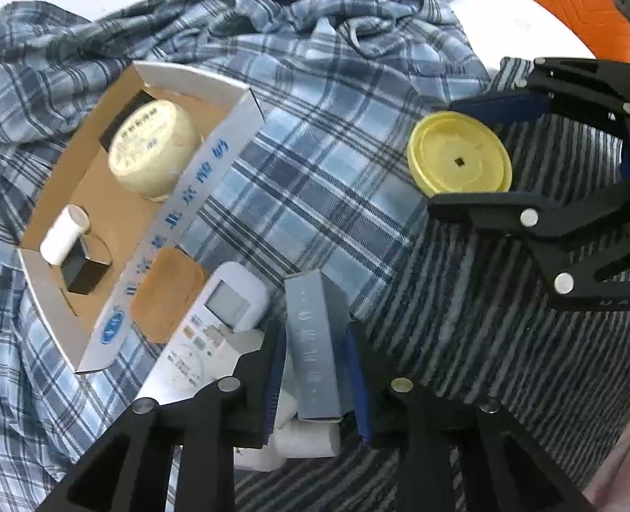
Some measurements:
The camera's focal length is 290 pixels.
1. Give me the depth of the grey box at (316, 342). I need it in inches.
4.6 inches or so.
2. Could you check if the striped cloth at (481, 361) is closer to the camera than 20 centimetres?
yes
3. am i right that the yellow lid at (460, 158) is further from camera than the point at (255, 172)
no
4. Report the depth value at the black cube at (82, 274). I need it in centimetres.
About 17.8 centimetres from the camera.
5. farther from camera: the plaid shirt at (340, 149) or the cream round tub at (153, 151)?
The plaid shirt is further.
